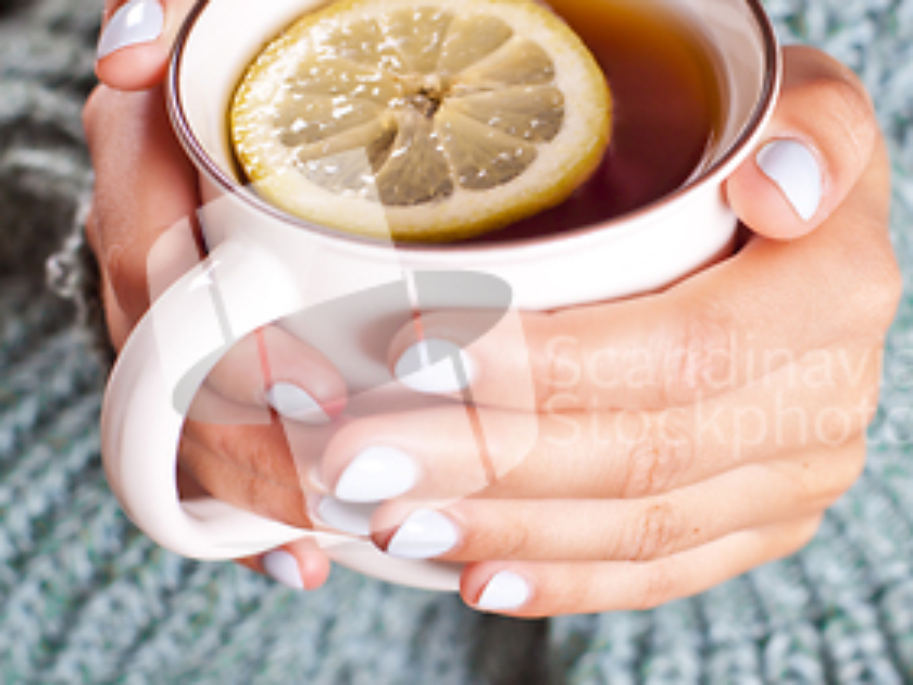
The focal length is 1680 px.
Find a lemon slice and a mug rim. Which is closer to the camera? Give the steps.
Lemon slice: pixel (422, 112), depth ≈ 27.6 cm
Mug rim: pixel (474, 246), depth ≈ 23.3 cm
Comparison: 23.3 < 27.6
Closer to the camera: mug rim
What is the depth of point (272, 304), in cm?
24.2
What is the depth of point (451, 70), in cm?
28.2
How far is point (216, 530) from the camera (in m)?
0.278
